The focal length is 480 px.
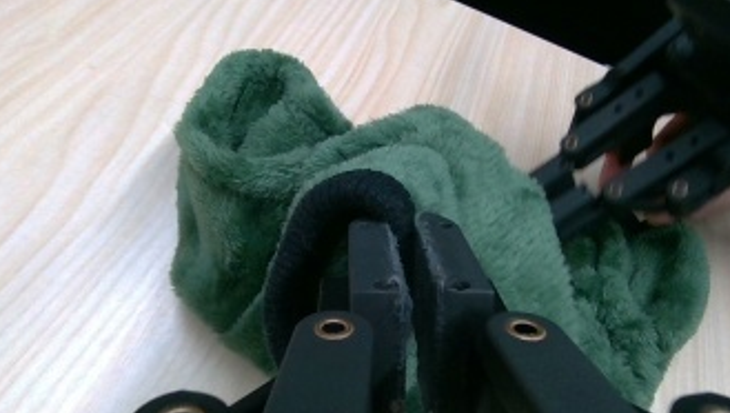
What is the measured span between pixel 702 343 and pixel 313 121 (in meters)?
0.222

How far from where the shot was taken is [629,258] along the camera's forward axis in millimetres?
233

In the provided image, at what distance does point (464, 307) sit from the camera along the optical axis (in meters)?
0.076

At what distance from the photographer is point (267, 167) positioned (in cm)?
16.2

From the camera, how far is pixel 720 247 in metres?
0.284

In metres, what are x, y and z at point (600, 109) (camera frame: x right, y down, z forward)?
(0.109, -0.045, 0.226)

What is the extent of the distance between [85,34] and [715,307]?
1.219ft

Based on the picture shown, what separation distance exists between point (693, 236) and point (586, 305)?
69 mm

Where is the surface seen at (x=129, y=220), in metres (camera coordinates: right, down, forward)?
(-0.101, 0.006, 0.204)

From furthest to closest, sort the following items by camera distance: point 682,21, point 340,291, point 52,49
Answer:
point 52,49 → point 682,21 → point 340,291

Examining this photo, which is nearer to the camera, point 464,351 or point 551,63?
point 464,351

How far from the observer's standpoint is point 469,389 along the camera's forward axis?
0.079m

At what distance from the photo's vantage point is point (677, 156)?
0.191 meters

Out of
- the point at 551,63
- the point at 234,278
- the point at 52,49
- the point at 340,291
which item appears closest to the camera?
the point at 340,291

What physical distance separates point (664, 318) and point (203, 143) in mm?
211

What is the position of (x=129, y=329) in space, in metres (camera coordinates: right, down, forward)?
(-0.089, 0.047, 0.178)

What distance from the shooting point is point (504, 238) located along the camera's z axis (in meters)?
0.161

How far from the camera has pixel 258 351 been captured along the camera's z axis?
0.175m

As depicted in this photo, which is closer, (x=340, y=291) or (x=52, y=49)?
(x=340, y=291)

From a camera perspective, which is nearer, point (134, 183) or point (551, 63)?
point (134, 183)

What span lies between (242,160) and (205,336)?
0.072m

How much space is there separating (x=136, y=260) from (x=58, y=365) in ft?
0.154

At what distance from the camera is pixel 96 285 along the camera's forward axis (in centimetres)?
18.5
